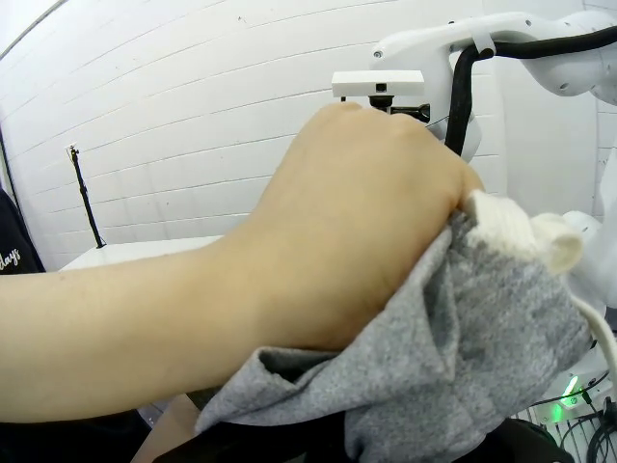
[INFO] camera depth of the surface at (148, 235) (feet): 7.0
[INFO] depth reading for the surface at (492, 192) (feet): 5.2
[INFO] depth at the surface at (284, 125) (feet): 5.6
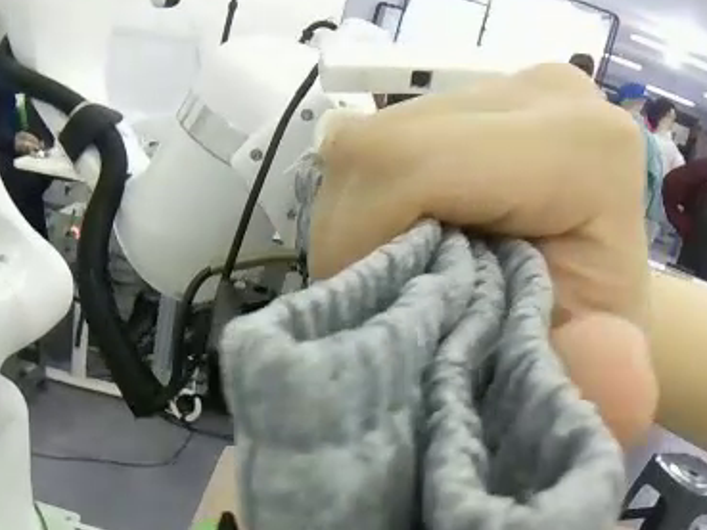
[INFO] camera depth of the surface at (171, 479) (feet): 7.1
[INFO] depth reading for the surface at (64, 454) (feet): 7.0
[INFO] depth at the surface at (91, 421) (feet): 7.7
